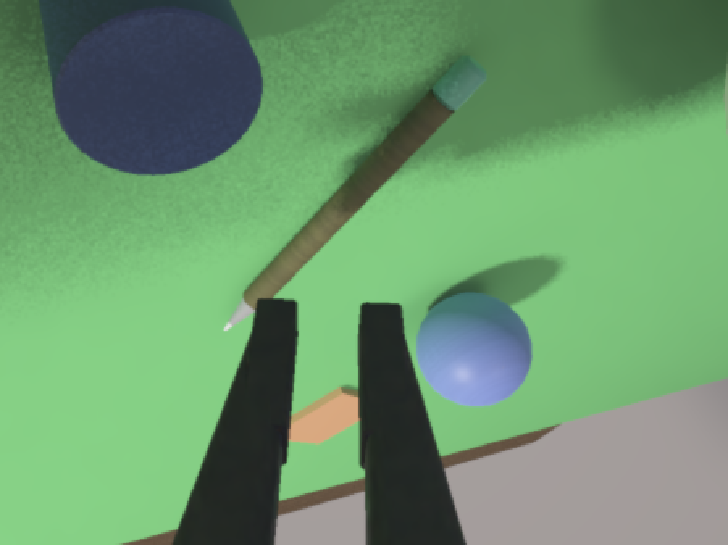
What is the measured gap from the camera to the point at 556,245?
0.24 metres

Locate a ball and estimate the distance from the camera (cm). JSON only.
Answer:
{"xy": [473, 349], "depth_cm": 21.1}

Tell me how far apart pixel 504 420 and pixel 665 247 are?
0.22m

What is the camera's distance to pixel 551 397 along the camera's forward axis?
459 millimetres

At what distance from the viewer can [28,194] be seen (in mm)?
116

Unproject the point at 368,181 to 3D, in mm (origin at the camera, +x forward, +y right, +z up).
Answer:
(147, 1, 23)

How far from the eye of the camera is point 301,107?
12.7 centimetres

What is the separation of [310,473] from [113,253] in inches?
10.91

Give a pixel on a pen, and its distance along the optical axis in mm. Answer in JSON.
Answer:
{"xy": [365, 181], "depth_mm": 147}

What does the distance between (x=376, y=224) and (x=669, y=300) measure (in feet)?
0.83

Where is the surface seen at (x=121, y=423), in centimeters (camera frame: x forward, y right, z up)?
(22.0, -9.2, -5.7)

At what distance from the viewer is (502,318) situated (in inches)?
8.56

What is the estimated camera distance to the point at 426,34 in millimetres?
124

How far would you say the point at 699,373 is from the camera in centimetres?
61.5

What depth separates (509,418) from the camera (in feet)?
1.53

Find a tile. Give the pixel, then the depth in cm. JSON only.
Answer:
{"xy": [325, 416], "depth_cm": 29.0}

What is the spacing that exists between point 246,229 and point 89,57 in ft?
0.28

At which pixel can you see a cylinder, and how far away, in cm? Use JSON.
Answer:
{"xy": [142, 42], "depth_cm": 7.0}
